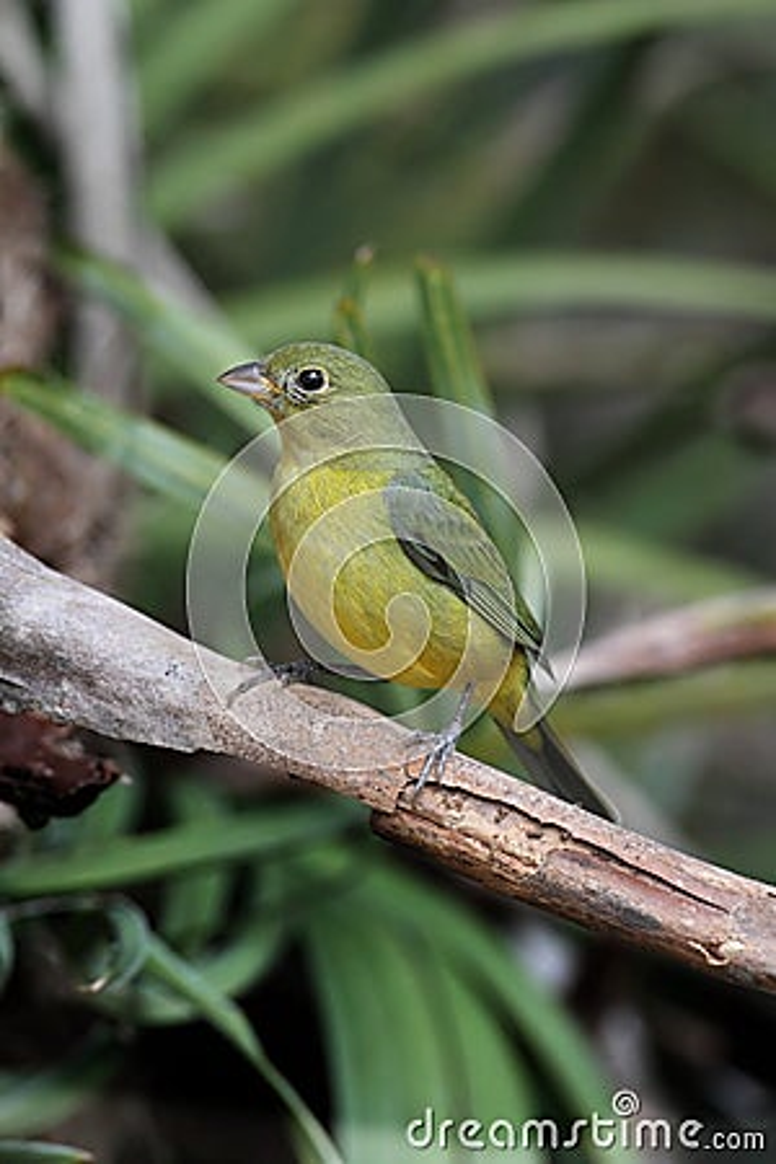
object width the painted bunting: 4.2 cm
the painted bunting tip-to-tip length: 12.0 cm
